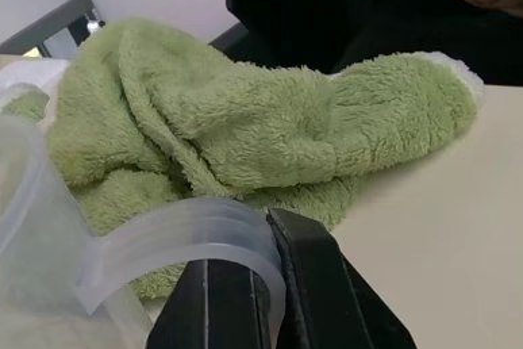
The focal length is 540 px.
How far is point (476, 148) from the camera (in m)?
0.21
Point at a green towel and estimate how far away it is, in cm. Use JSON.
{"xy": [161, 122], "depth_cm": 19.7}
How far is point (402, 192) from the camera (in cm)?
20.3
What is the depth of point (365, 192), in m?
0.21
